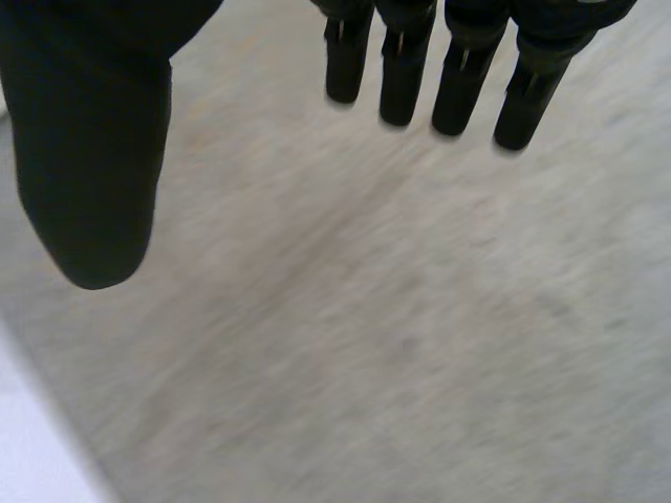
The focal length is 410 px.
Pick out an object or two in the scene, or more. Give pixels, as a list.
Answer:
- pale strip (31, 461)

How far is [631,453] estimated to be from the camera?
0.457 metres

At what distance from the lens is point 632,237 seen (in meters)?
0.531

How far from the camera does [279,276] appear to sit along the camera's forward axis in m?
0.569

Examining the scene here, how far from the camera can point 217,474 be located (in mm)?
496

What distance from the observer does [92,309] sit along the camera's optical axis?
0.585 metres

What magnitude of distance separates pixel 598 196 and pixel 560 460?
1.114 ft

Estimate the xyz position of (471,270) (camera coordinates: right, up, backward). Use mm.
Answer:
(183, -30, -542)

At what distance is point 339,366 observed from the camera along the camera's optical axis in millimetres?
522

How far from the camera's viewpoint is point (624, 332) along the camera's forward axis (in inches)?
19.49

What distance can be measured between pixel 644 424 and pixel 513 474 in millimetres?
158

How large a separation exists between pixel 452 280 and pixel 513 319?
0.287ft

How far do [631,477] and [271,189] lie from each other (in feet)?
1.852

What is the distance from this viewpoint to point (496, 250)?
0.547 m

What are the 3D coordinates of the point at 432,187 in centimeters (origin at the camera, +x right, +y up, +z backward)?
(14.3, 8.7, -58.6)
